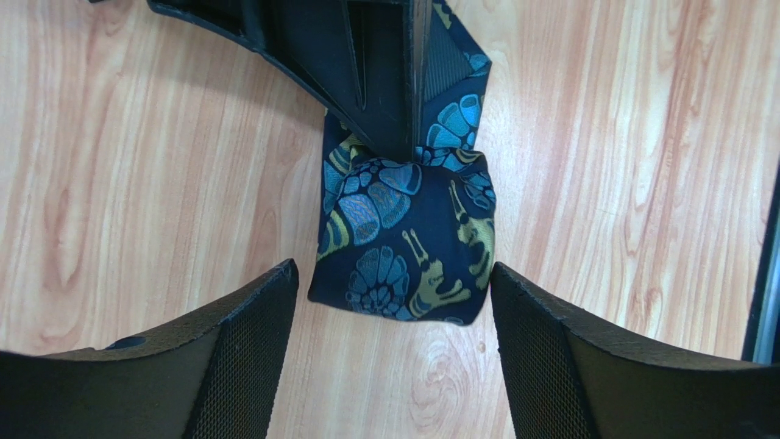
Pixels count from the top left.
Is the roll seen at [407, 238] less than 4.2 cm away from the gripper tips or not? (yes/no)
Yes
